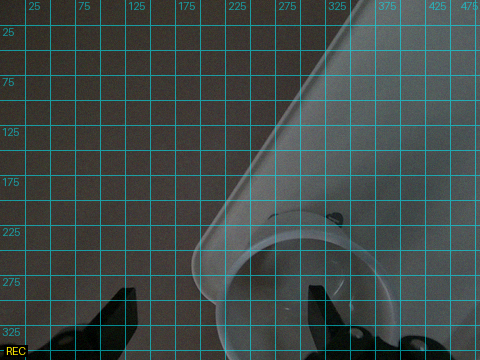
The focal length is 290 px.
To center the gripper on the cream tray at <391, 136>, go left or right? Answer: right
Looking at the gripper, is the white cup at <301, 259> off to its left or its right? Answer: right
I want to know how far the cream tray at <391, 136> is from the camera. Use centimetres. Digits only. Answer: 21.7
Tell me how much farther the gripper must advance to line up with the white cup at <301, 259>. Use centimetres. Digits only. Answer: 6.3
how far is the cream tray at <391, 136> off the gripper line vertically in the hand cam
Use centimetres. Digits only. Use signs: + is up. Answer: 9.3
